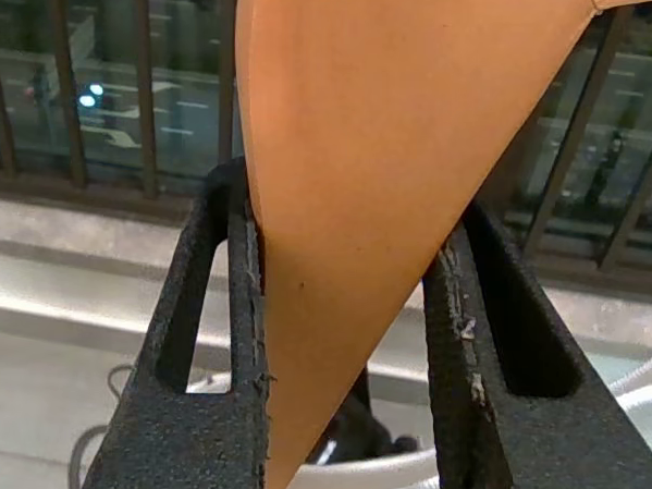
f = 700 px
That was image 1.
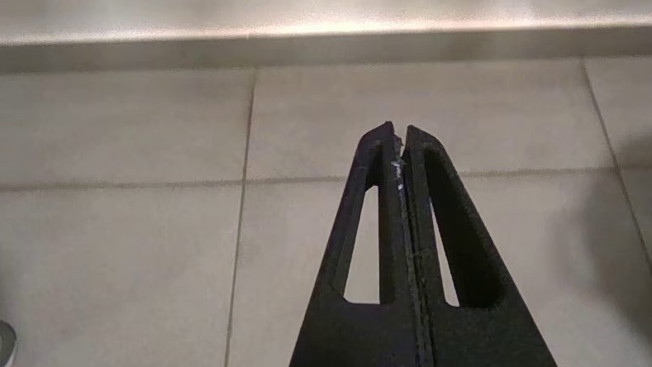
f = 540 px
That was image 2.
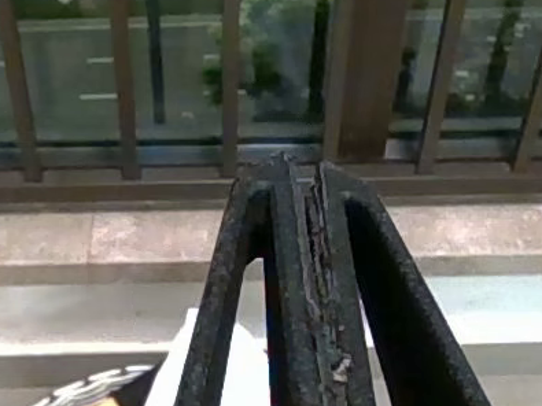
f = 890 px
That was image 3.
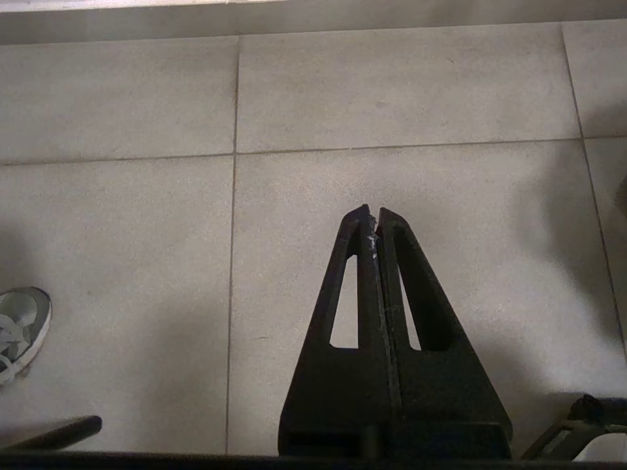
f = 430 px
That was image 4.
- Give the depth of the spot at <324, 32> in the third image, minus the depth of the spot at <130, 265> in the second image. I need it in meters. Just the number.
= 0.25
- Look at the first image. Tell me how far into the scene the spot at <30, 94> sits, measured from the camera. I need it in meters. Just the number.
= 1.11
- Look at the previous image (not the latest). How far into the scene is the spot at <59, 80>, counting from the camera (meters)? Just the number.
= 1.08
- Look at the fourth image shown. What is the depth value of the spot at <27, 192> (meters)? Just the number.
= 0.75
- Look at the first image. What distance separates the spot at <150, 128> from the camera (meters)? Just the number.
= 1.11
